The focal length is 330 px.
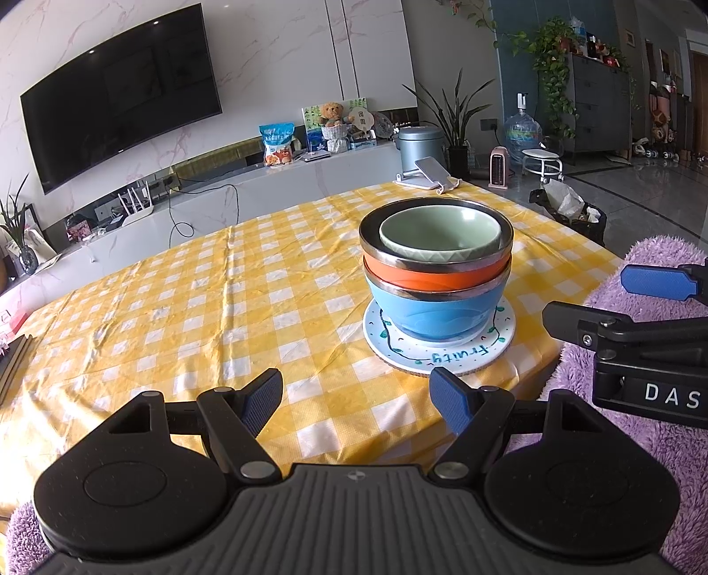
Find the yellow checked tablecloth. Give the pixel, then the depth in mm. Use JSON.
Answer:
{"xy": [199, 301], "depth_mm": 442}

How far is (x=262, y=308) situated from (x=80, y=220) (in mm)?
1985

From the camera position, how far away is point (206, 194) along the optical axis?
150.3 cm

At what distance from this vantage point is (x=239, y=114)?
155.7 cm

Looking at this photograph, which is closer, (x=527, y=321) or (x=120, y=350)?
(x=527, y=321)

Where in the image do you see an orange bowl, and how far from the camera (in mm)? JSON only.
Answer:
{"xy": [436, 277], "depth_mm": 221}

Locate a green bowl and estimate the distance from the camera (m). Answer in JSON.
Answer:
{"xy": [438, 232], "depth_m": 0.290}

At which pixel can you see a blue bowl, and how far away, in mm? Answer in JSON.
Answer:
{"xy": [436, 310], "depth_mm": 235}

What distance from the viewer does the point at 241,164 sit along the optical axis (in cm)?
174.0

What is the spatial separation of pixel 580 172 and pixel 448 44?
1.37 m

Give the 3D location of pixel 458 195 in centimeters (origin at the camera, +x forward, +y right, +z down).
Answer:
(62.1, 20.8, -20.0)

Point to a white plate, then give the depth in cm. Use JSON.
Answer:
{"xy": [443, 354], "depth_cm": 27.5}

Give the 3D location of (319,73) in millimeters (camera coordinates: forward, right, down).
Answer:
(1580, -206, -1275)

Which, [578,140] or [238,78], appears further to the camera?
[578,140]

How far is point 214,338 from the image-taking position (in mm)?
361

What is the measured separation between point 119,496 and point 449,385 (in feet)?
0.36

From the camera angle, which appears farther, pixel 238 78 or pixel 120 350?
pixel 238 78

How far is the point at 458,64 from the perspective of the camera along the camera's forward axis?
1773mm

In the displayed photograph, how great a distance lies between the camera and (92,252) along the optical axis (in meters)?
1.38

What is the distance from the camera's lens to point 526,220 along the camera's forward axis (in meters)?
0.50

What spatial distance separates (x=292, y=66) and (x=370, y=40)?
0.50 m

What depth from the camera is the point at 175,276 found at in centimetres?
52.6
